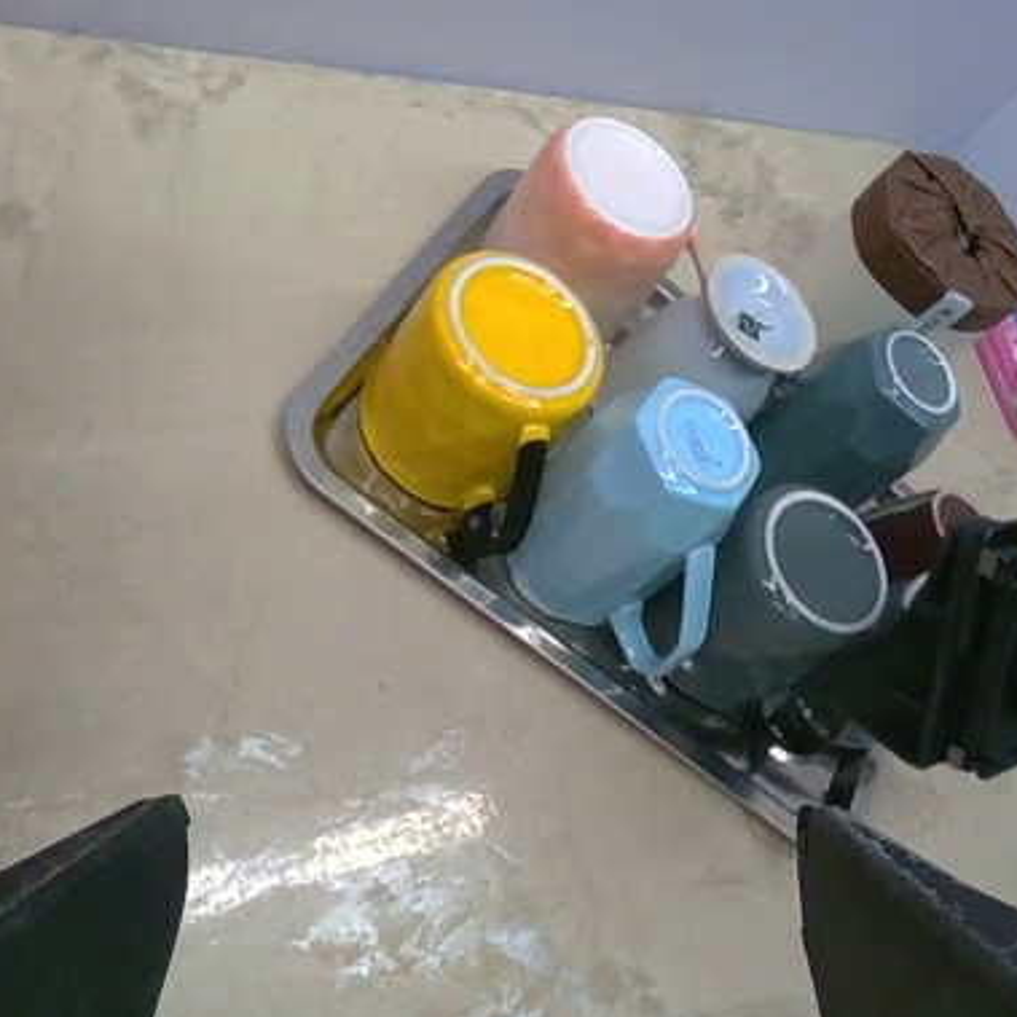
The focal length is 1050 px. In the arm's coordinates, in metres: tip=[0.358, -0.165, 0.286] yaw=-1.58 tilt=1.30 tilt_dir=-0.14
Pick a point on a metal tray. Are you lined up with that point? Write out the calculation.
Metal tray: pixel (390, 524)
Going straight down, the gripper lands at: (182, 1004)
Offset right in the image ≈ 0.060 m
Offset up in the image ≈ 0.206 m
Image right, in the arm's axes = (cos(yaw), sin(yaw)) = (cos(-1.58), sin(-1.58)) = (-0.009, -1.000)
Image up, in the arm's axes = (-sin(yaw), cos(yaw)) = (1.000, -0.009)
Move = offset right · image right + offset up · image up = 0.060 · (-0.009, -1.000) + 0.206 · (1.000, -0.009) = (0.205, -0.062) m
Target = tip + move = (0.358, -0.165) + (0.205, -0.062) = (0.563, -0.227) m
Distance to move = √(0.205² + (-0.062)²) = 0.214 m
Lined up (within 0.02 m)? 0.214 ≥ 0.02, so no
